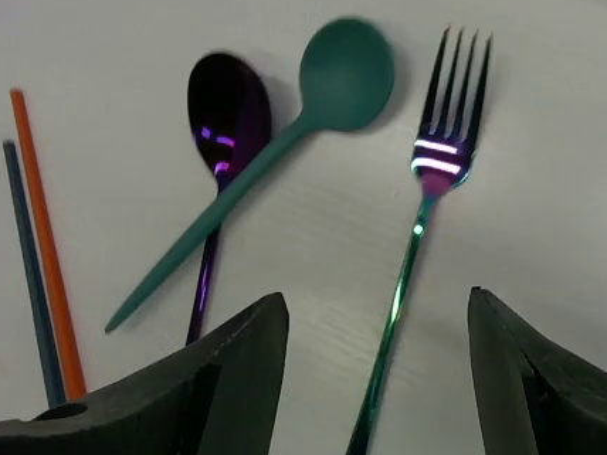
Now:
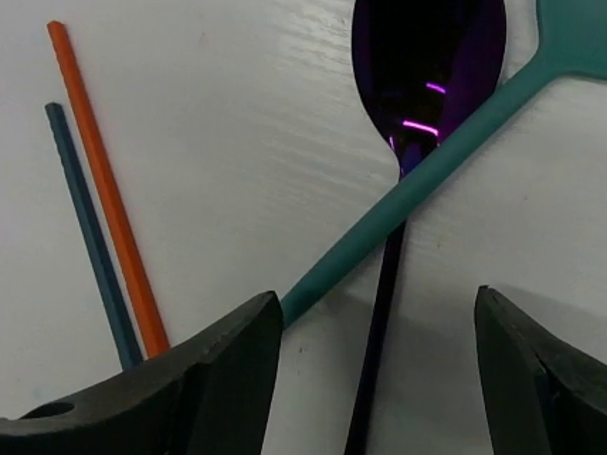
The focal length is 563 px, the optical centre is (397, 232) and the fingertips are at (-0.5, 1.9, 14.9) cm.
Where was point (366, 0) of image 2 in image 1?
[192, 88]
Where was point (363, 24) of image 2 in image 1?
[192, 102]
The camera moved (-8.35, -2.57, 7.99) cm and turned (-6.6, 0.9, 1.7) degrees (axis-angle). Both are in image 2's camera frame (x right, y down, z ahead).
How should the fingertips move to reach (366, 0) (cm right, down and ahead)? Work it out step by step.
Same point in image 1: (192, 88)
Lens distortion: small
Without the rotation = (192, 88) rotated by (6.6, -0.9, -1.7) degrees = (169, 22)
Parallax in x = 169 − 366 = -197 px
Pixels from centre = 169 − 397 = -228 px
Depth = (focal length × move right − pixels from centre × move ahead) ÷ parallax = (563 × (-8.35) − (-228) × 7.99) ÷ (-197) = (-4701.05 − (-1821.72)) ÷ (-197) = -2879.33 ÷ (-197) = 14.6 cm
Right of the camera = (x − centre x) × depth ÷ focal length = (366 − 397) × 14.6 ÷ 563 = -0.8 cm
Down from the camera = (y − centre y) × depth ÷ focal length = (0 − 232) × 14.6 ÷ 563 = -6.0 cm
From the fingertips = (right, down, depth) − fingertips = (-0.8, -6.0, 14.6) − (-0.5, 1.9, 14.9) = (-0.3, -7.9, -0.3) cm
Would the fingertips close on that exact spot? no
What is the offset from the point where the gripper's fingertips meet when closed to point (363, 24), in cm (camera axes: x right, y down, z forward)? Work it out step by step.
Same point in image 1: (192, 102)
Lens distortion: small
Without the rotation = (192, 102) rotated by (6.6, -0.9, -1.7) degrees = (170, 37)
Parallax in x = 170 − 363 = -193 px
Pixels from centre = 170 − 397 = -227 px
Depth = (focal length × move right − pixels from centre × move ahead) ÷ parallax = (563 × (-8.35) − (-227) × 7.99) ÷ (-193) = (-4701.05 − (-1813.73)) ÷ (-193) = -2887.32 ÷ (-193) = 15.0 cm
Right of the camera = (x − centre x) × depth ÷ focal length = (363 − 397) × 15.0 ÷ 563 = -0.9 cm
Down from the camera = (y − centre y) × depth ÷ focal length = (24 − 232) × 15.0 ÷ 563 = -5.5 cm
From the fingertips = (right, down, depth) − fingertips = (-0.9, -5.5, 15.0) − (-0.5, 1.9, 14.9) = (-0.4, -7.4, 0.1) cm
Would the fingertips close on that exact spot? no
